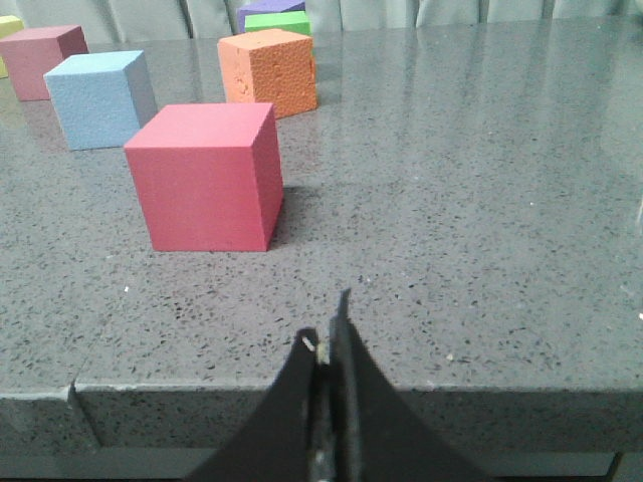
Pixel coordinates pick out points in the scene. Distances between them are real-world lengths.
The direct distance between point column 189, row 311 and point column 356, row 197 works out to 0.126 m.
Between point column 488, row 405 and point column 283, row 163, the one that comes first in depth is point column 488, row 405.
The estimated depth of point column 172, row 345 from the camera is 0.206 m.
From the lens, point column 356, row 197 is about 0.302 m away.
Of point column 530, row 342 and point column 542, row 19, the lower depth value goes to point column 530, row 342.
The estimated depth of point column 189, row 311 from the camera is 0.224 m.
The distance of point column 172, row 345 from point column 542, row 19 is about 0.711 m.
